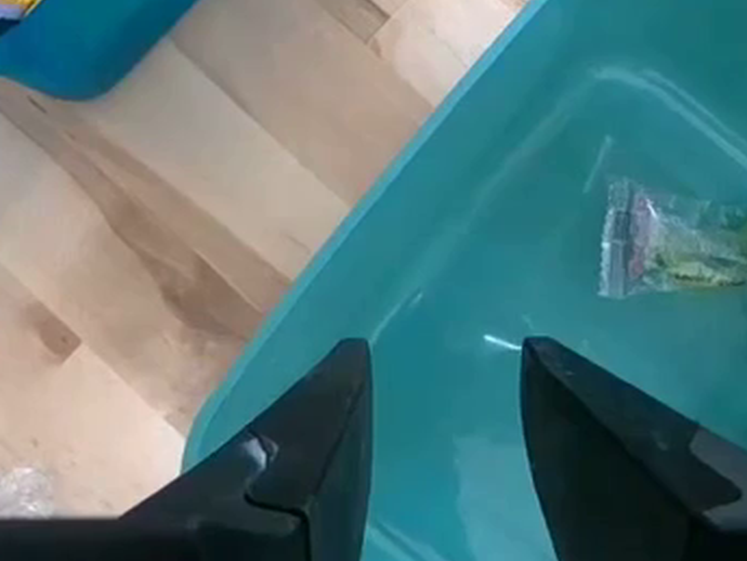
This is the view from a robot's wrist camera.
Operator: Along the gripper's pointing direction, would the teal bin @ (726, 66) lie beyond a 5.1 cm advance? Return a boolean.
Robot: True
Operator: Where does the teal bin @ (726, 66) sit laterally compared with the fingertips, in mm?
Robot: 89 to the right
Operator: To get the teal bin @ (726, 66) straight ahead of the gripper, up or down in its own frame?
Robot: up
